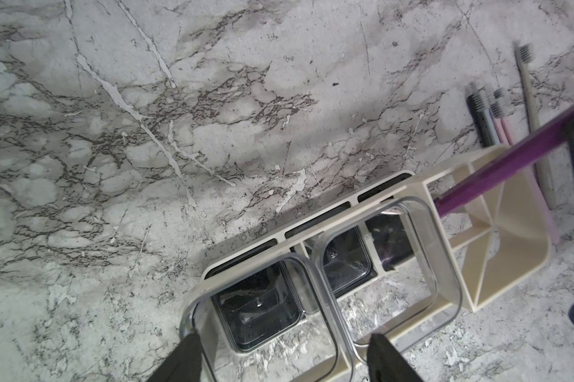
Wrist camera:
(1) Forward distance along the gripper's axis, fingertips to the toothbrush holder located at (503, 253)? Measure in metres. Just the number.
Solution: 0.082
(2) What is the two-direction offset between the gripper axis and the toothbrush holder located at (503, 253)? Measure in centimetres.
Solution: right: 15.5, down: 2.4
